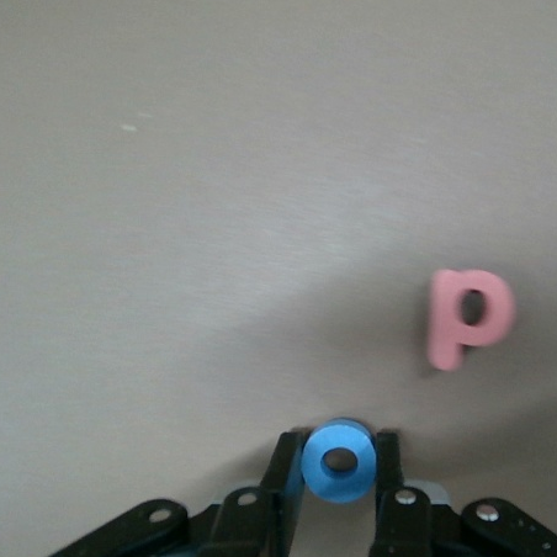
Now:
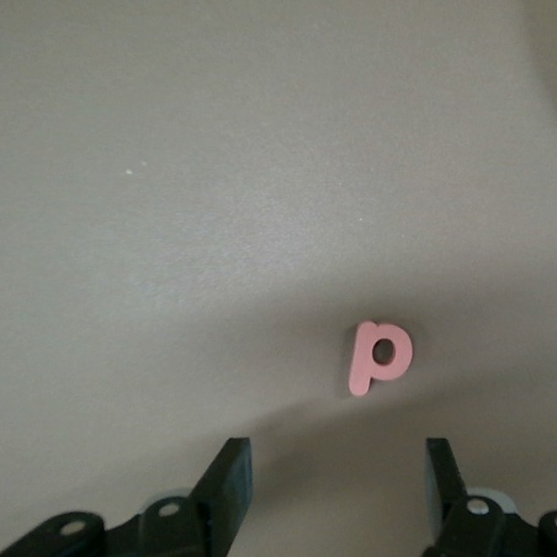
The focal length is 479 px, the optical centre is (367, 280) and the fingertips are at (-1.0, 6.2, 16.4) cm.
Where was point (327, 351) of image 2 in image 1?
[400, 320]
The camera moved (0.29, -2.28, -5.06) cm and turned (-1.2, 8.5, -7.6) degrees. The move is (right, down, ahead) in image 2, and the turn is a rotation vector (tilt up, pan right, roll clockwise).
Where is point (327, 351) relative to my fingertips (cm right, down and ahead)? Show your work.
Match in image 1: (400, 320)
Lens distortion: small
Without the rotation = (400, 320) rotated by (1.2, -8.5, 7.6) degrees = (324, 309)
Disparity in y = 309 - 351 = -42 px
Pixels from centre = 309 - 280 = 29 px
Depth = (focal length * move down - pixels from centre * move ahead) / disparity = (479 * (-2.28) - 29 * (-5.06)) / (-42) = (-1092.12 - (-146.74)) / (-42) = -945.38 / (-42) = 22.5 cm
Right of the camera = (x - centre x) * depth / focal length = (327 - 367) * 22.5 / 479 = -1.9 cm
Down from the camera = (y - centre y) * depth / focal length = (351 - 280) * 22.5 / 479 = 3.3 cm
Offset = (right, down, depth) - fingertips = (-1.9, 3.3, 22.5) - (-1.0, 6.2, 16.4) = (-0.9, -2.9, 6.1) cm
Between the fingers? no
